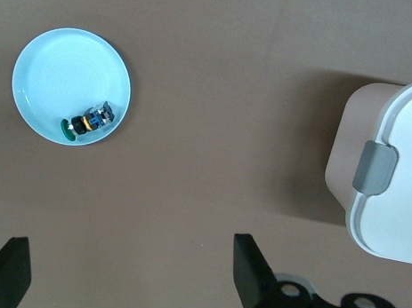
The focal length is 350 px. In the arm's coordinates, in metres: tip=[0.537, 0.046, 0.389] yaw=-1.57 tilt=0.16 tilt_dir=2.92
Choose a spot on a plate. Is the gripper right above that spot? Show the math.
Plate: at (60, 78)
Going straight down, the gripper lands at: (158, 91)
Gap right in the picture ≈ -0.153 m
Gap up in the picture ≈ 0.023 m
Picture right, in the arm's axes = (cos(yaw), sin(yaw)) = (cos(-1.57), sin(-1.57)) = (0.001, -1.000)
Picture up, in the arm's axes = (-sin(yaw), cos(yaw)) = (1.000, 0.001)
Move = gap right × picture right + gap up × picture up = -0.153 × (0.001, -1.000) + 0.023 × (1.000, 0.001) = (0.023, 0.153) m
Goal = tip + move = (0.537, 0.046) + (0.023, 0.153) = (0.560, 0.199) m
Distance to move = √(0.023² + 0.153²) = 0.155 m
Lined up (within 0.02 m)? 0.155 ≥ 0.02, so no
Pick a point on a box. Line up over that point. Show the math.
Box: at (402, 189)
Going straight down, the gripper lands at: (158, 91)
Gap right in the picture ≈ 0.296 m
Gap up in the picture ≈ -0.094 m
Picture right, in the arm's axes = (cos(yaw), sin(yaw)) = (cos(-1.57), sin(-1.57)) = (0.001, -1.000)
Picture up, in the arm's axes = (-sin(yaw), cos(yaw)) = (1.000, 0.001)
Move = gap right × picture right + gap up × picture up = 0.296 × (0.001, -1.000) + (-0.094) × (1.000, 0.001) = (-0.094, -0.296) m
Goal = tip + move = (0.537, 0.046) + (-0.094, -0.296) = (0.443, -0.250) m
Distance to move = √((-0.094)² + (-0.296)²) = 0.311 m
Lined up before moving (within 0.02 m)? 0.311 ≥ 0.02, so no
